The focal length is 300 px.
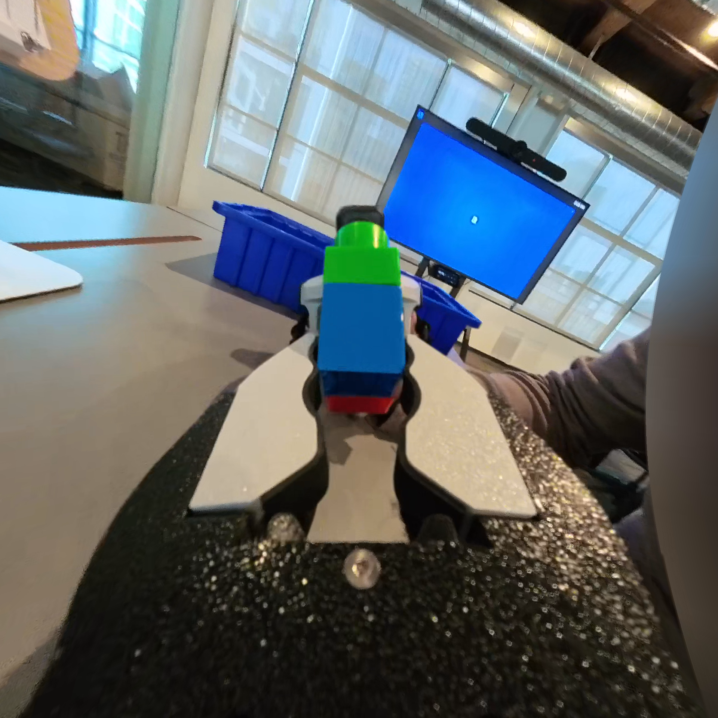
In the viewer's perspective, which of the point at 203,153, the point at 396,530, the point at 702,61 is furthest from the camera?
the point at 203,153

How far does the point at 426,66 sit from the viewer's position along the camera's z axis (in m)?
3.335

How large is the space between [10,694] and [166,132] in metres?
4.499

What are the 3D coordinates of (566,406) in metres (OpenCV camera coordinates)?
(0.263, 0.060, 0.382)

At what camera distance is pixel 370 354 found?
111mm

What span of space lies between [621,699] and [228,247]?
0.485 m

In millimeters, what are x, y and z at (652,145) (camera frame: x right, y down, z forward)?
(2867, -2089, 2944)

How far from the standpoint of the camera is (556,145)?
3.562m

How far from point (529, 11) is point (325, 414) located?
4537 mm

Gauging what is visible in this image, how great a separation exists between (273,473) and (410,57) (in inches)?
184.60

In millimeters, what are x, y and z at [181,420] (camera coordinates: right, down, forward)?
(-115, 39, 195)

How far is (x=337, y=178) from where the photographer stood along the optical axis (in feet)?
12.347

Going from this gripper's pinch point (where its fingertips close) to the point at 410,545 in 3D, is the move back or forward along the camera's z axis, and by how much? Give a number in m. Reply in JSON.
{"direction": "back", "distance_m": 0.091}

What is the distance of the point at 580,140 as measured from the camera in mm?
3542

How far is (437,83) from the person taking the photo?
3392mm

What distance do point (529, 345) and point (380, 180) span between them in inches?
121.70

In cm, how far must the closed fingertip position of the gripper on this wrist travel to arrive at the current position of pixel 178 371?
16.8

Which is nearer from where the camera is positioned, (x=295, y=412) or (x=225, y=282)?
(x=295, y=412)

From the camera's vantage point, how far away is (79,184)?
306.3cm

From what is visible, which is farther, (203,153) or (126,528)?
(203,153)

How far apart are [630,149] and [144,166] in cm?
552.9

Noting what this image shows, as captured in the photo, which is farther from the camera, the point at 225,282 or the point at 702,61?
the point at 702,61

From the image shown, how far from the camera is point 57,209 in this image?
42.2cm

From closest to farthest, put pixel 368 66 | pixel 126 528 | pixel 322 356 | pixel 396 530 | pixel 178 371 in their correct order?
pixel 126 528 < pixel 322 356 < pixel 396 530 < pixel 178 371 < pixel 368 66

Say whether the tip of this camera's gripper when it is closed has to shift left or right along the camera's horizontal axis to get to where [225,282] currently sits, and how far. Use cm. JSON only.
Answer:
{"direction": "left", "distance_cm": 19.9}

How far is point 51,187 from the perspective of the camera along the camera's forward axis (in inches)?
106.56

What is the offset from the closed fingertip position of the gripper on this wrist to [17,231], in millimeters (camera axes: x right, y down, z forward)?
(-361, -126, 175)
